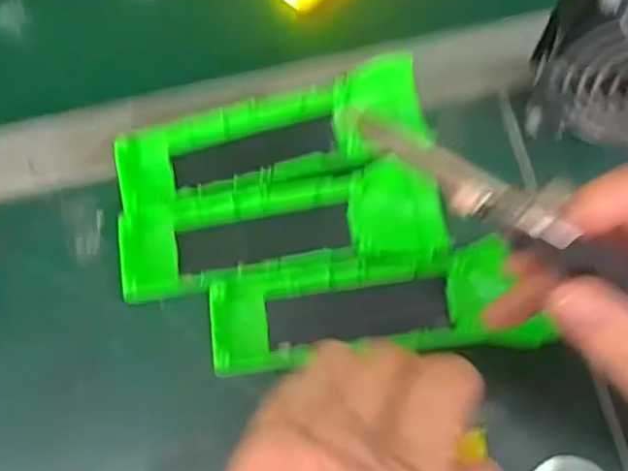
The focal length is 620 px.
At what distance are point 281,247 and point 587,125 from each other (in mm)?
378

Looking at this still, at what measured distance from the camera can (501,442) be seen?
313mm

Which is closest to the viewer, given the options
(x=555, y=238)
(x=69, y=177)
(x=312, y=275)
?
(x=555, y=238)

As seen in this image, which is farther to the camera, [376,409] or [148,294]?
[148,294]

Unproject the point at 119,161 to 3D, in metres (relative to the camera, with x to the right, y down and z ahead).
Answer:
(-0.101, -0.038, 0.324)

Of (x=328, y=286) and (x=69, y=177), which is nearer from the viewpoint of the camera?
(x=328, y=286)

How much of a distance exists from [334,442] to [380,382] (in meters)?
0.028

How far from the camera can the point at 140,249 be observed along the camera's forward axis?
0.314 m

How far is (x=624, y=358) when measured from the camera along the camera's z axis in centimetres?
19.7

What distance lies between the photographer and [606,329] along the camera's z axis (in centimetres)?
19.4

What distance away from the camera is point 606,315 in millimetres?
193

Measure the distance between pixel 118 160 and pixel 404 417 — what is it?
204 mm

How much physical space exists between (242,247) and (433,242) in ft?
1.208

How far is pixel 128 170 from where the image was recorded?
324mm

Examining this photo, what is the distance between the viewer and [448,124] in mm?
348

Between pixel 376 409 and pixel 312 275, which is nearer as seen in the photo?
pixel 376 409

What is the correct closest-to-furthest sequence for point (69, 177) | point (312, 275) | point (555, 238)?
point (555, 238) < point (312, 275) < point (69, 177)

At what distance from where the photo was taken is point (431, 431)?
7.87 inches

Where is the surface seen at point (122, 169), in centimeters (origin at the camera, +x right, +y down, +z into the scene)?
(-9.9, -3.4, 32.4)

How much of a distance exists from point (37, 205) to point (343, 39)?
0.247 meters

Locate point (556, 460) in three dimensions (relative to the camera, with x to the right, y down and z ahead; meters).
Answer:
(0.115, 0.107, 0.290)

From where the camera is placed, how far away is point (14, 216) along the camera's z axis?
34.0cm

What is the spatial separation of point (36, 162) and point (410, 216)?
206 millimetres
